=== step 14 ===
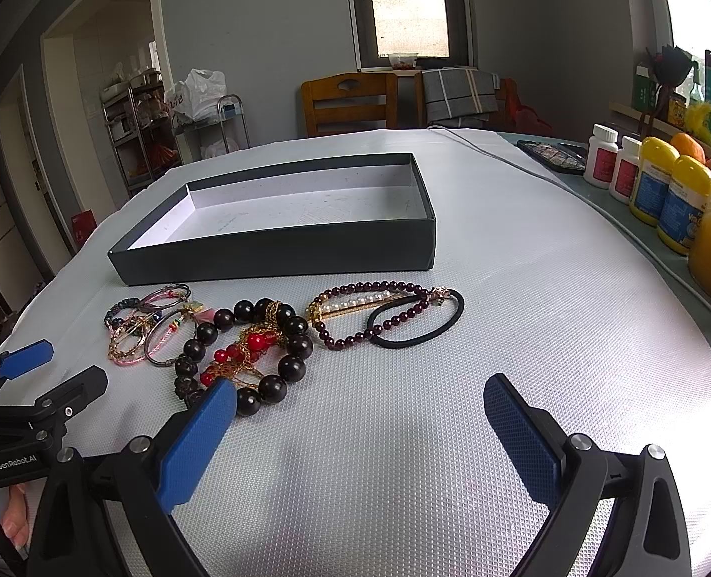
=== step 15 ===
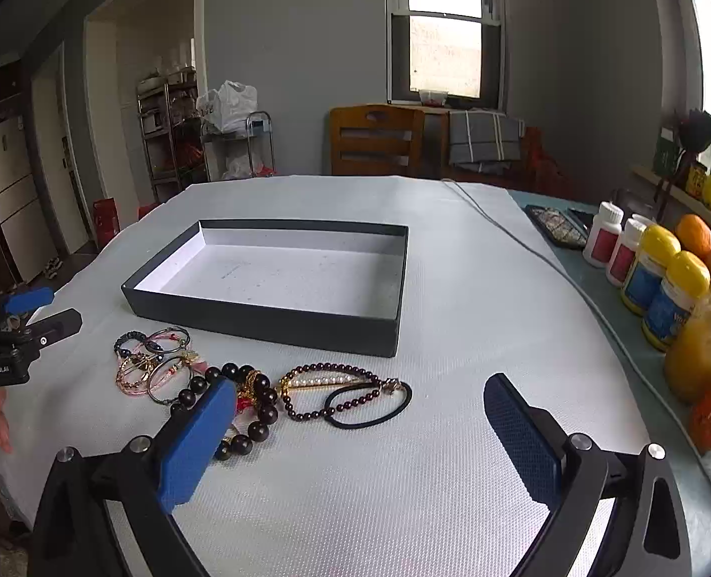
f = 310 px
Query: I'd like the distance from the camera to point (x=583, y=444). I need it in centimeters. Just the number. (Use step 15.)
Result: 5.7
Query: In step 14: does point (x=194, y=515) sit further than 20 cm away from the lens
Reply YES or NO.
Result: NO
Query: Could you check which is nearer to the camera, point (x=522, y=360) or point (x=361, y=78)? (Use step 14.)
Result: point (x=522, y=360)
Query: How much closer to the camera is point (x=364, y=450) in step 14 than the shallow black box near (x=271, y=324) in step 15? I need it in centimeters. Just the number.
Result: 12.2
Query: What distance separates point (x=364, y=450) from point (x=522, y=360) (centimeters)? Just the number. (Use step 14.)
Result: 9.7
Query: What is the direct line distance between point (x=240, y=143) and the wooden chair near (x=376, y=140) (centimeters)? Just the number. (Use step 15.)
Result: 61.0
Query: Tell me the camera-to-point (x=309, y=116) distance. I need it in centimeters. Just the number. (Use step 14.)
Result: 118.5
